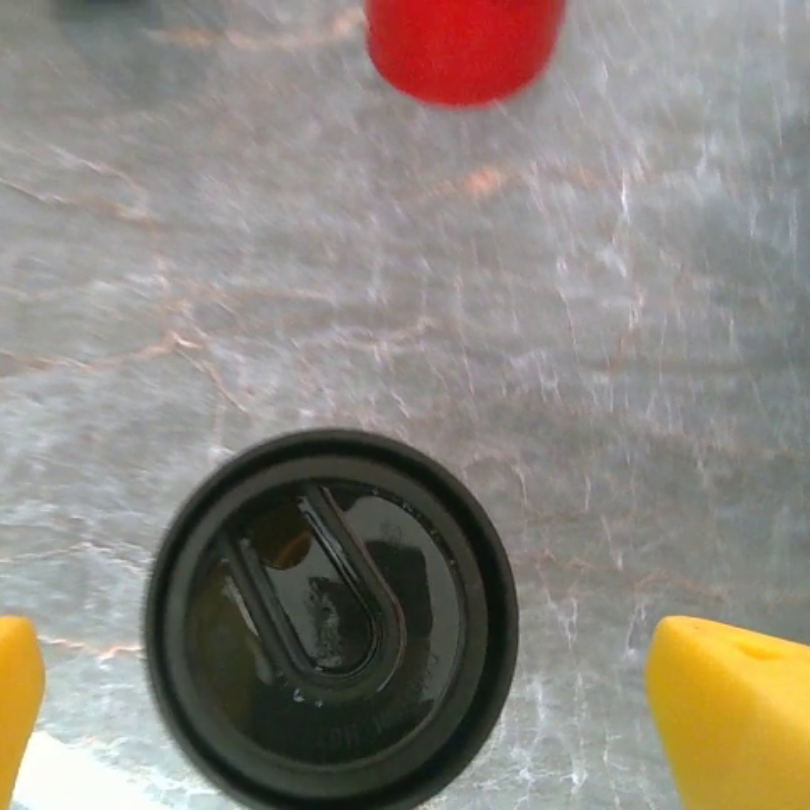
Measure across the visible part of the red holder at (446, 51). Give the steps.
Physical size: about 8.1 cm
Edges: (370, 53), (550, 53)
Size in the image = 550 - 370 = 180 px
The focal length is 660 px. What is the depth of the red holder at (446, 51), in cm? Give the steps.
Distance from the camera = focal length * physical size / size in the image = 660 * 8.1 / 180 = 29.7 cm
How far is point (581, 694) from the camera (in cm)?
23.0
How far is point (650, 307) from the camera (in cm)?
26.9
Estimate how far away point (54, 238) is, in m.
0.299
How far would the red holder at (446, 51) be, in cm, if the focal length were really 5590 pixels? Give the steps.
Distance from the camera = focal length * physical size / size in the image = 5590 * 8.1 / 180 = 251.6 cm
